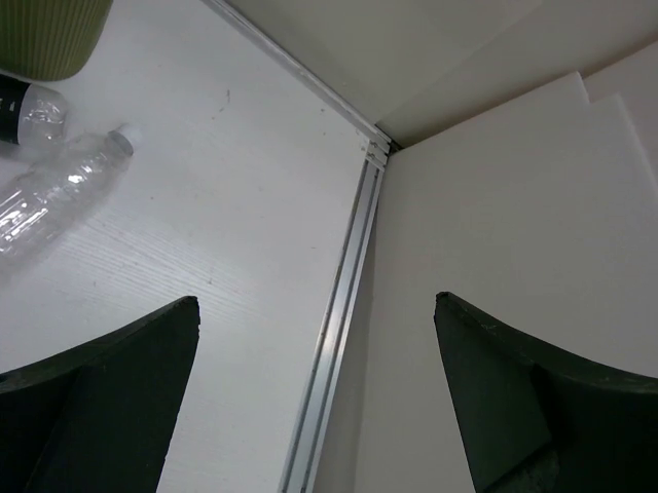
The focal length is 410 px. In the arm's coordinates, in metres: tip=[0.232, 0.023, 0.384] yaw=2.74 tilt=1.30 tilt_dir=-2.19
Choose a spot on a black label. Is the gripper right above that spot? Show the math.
Black label: at (12, 89)
Where the gripper would land: (115, 365)
Gap right in the picture ≈ -0.137 m
Gap up in the picture ≈ 0.234 m
Picture right, in the arm's axes = (cos(yaw), sin(yaw)) = (cos(2.74), sin(2.74)) = (-0.920, 0.391)
Picture up, in the arm's axes = (-sin(yaw), cos(yaw)) = (-0.391, -0.920)
Move = gap right · picture right + gap up · picture up = -0.137 · (-0.920, 0.391) + 0.234 · (-0.391, -0.920) = (0.035, -0.269) m
New position = tip + move = (0.232, 0.023) + (0.035, -0.269) = (0.267, -0.246) m
Distance to move = √(0.035² + (-0.269)²) = 0.271 m
Lined up (within 0.02 m)? 0.271 ≥ 0.02, so no
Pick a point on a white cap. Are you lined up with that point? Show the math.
White cap: at (131, 133)
Where the gripper would land: (115, 365)
Gap right in the picture ≈ -0.033 m, after correcting for the viewing angle (in raw pixels, the point is right of the landing spot)
Gap up in the picture ≈ 0.249 m
Picture right, in the arm's axes = (cos(yaw), sin(yaw)) = (cos(2.74), sin(2.74)) = (-0.920, 0.391)
Picture up, in the arm's axes = (-sin(yaw), cos(yaw)) = (-0.391, -0.920)
Move = gap right · picture right + gap up · picture up = -0.033 · (-0.920, 0.391) + 0.249 · (-0.391, -0.920) = (-0.067, -0.242) m
New position = tip + move = (0.232, 0.023) + (-0.067, -0.242) = (0.165, -0.219) m
Distance to move = √((-0.067)² + (-0.242)²) = 0.251 m
Lined up (within 0.02 m)? 0.251 ≥ 0.02, so no
